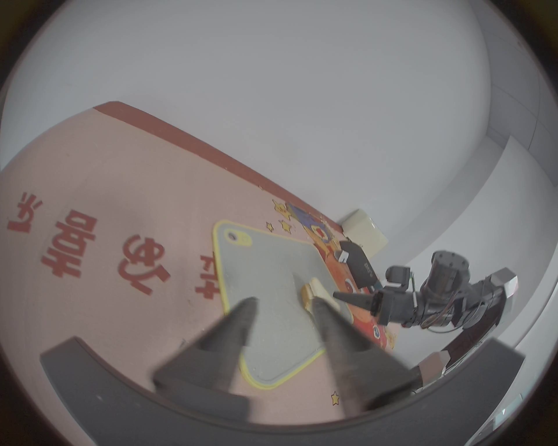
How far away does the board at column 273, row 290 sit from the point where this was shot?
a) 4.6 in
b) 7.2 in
b) 7.2 in
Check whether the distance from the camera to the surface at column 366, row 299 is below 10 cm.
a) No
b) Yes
a) No
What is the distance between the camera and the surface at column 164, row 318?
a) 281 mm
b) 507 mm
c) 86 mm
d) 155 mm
c) 86 mm
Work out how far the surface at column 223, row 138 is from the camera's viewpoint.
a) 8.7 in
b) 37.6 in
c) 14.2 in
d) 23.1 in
c) 14.2 in
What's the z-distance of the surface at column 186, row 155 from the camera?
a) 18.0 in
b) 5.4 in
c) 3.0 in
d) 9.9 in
d) 9.9 in
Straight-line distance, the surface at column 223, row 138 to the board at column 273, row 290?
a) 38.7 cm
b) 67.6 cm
a) 38.7 cm
